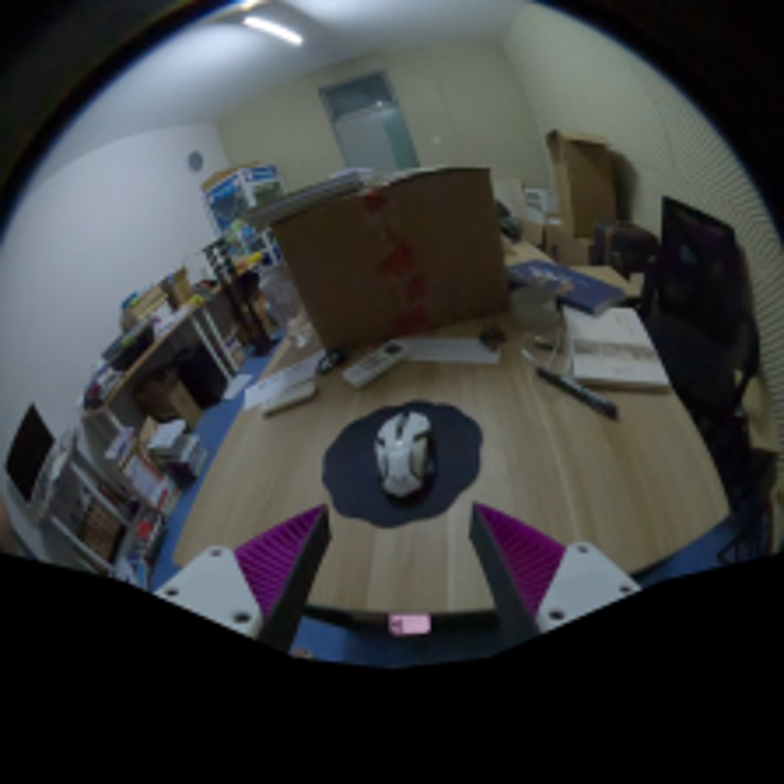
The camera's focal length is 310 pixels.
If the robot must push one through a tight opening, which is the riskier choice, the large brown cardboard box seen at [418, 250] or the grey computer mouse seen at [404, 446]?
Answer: The large brown cardboard box.
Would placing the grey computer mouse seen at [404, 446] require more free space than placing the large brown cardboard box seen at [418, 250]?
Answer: No.
